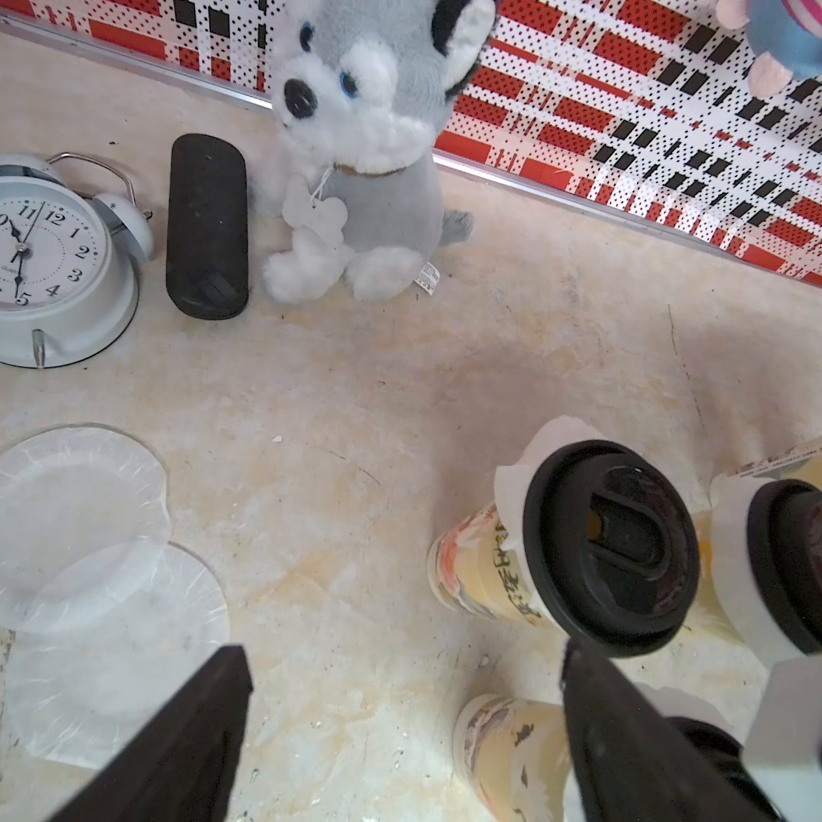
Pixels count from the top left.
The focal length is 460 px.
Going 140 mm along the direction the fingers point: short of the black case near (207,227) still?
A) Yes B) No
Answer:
A)
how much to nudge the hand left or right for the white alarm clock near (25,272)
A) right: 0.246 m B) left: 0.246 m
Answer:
B)
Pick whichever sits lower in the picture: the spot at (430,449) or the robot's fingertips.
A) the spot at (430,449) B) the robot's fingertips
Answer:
B)
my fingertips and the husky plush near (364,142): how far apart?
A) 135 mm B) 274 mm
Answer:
B)
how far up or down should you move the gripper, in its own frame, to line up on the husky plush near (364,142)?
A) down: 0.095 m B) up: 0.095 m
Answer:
B)
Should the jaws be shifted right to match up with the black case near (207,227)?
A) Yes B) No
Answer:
B)
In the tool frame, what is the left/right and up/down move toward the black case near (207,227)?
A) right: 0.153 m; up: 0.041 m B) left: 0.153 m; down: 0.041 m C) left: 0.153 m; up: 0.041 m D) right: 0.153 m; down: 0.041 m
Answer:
C)
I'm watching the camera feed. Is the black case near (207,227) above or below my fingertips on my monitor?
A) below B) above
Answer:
B)
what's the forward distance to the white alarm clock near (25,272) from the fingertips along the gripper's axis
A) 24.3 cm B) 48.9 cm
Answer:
A)
